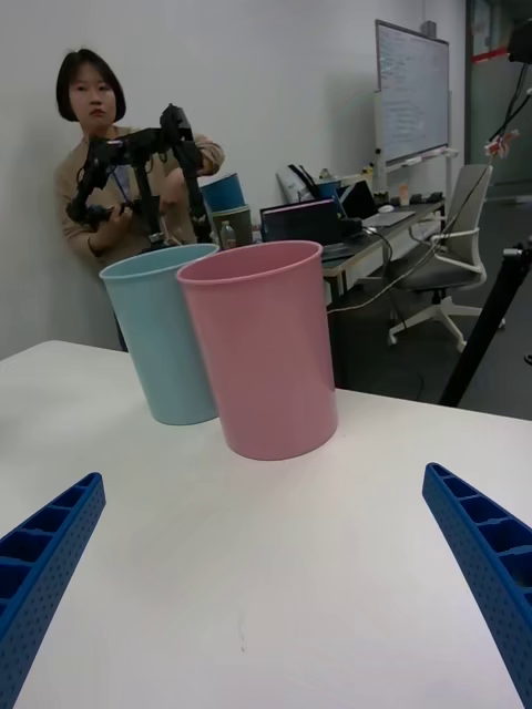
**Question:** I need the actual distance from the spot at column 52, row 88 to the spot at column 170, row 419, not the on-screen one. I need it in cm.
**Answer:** 151.6 centimeters

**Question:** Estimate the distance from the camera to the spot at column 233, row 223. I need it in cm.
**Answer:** 152.3 centimeters

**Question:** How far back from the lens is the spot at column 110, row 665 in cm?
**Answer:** 31.4 centimeters

